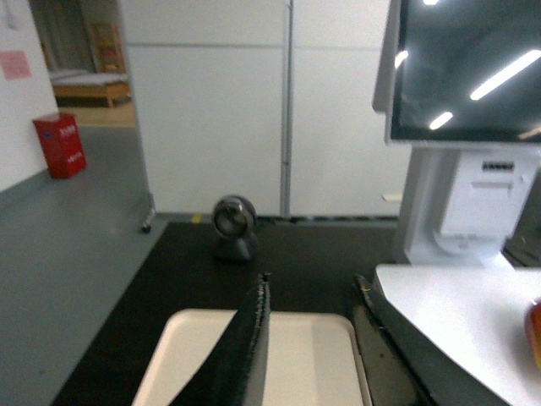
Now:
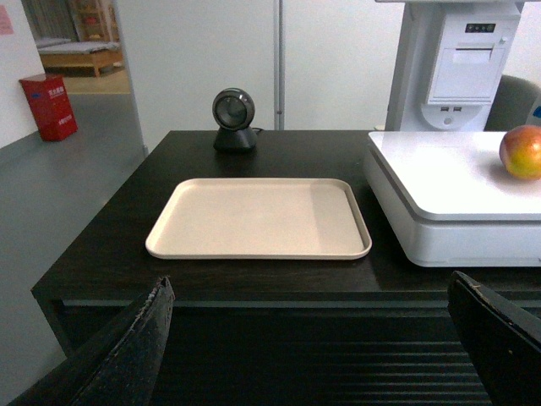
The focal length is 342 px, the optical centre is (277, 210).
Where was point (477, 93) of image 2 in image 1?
[494, 225]
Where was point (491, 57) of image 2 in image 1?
[510, 193]
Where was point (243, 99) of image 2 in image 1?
[244, 210]
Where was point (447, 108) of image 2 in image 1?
[462, 236]
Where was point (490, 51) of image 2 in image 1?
[509, 188]
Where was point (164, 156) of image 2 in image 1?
[160, 263]
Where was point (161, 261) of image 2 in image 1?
out of view
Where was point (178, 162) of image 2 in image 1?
[174, 274]
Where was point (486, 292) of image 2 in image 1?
on the gripper
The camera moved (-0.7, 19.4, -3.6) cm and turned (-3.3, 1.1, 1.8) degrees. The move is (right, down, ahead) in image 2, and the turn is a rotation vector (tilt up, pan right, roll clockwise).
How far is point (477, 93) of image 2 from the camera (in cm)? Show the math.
In image 1: (494, 225)
Lens distortion: small
With the camera's turn undone = (494, 225) rotated by (3.3, -1.1, -1.8) degrees = (485, 199)
Disparity in y = 199 - 93 = 106 px
Pixels from centre = 199 - 210 = -11 px
Depth = (focal length * move down - pixels from centre * move ahead) / disparity = (342 * 19.4 - (-11) * (-3.6)) / 106 = (6634.8 - 39.6) / 106 = 6595.2 / 106 = 62.2 cm
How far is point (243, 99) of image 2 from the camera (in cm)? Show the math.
In image 1: (244, 210)
Lens distortion: small
With the camera's turn undone = (244, 210) rotated by (3.3, -1.1, -1.8) degrees = (237, 191)
Disparity in y = 191 - 99 = 92 px
Pixels from centre = 191 - 210 = -19 px
Depth = (focal length * move down - pixels from centre * move ahead) / disparity = (342 * 19.4 - (-19) * (-3.6)) / 92 = (6634.8 - 68.4) / 92 = 6566.4 / 92 = 71.4 cm
